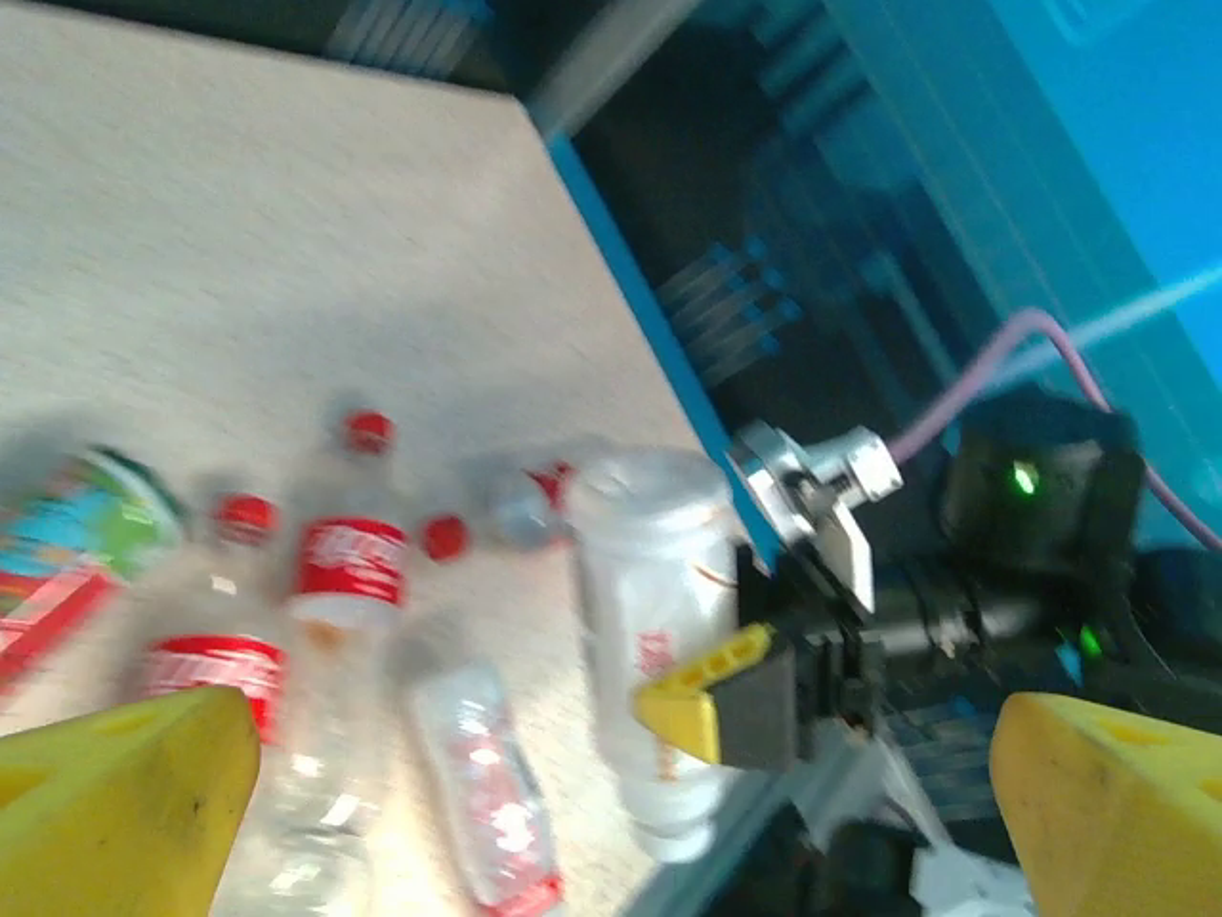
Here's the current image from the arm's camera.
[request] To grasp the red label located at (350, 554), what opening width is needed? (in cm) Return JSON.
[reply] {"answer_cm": 5.4}
